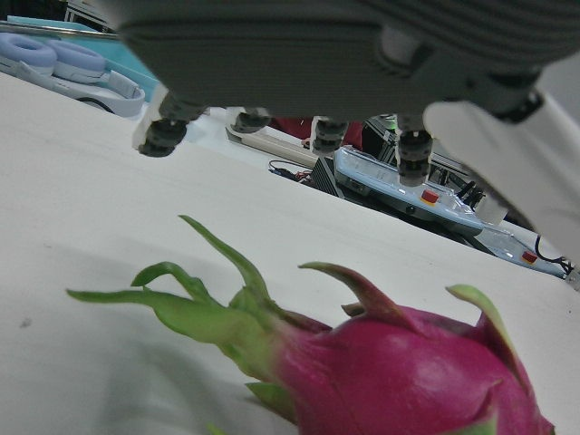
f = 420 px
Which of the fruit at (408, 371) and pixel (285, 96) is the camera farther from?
The fruit at (408, 371).
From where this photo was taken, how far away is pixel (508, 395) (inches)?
~6.8in.
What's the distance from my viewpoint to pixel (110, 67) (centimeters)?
~72.4cm.
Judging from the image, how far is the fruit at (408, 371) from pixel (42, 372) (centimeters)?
~17.1cm.
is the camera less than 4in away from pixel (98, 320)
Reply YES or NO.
NO.
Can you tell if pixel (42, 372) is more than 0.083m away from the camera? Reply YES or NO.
YES.
